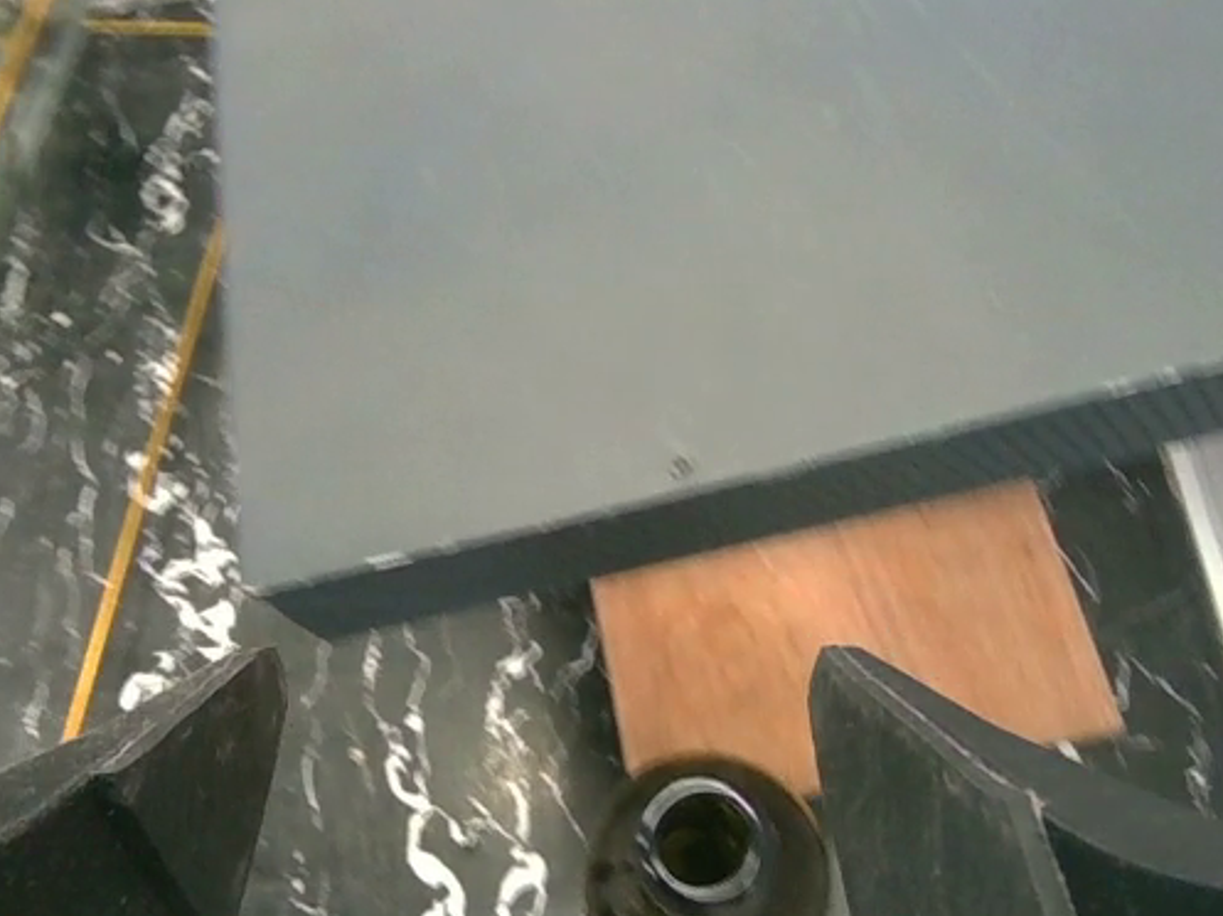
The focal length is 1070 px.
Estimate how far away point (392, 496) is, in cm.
23.3
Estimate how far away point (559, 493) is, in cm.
22.5
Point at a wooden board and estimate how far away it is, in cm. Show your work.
Location: (928, 582)
Opposite edges: (613, 698), (1078, 606)
Size in pixels = sqrt((1078 - 613)**2 + (698 - 606)**2) = 474 px
Physical size ~ 22.2 cm
Depth = focal length * physical size / size in pixels = 1070 * 22.2 / 474 = 50.1 cm
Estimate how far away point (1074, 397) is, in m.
0.210
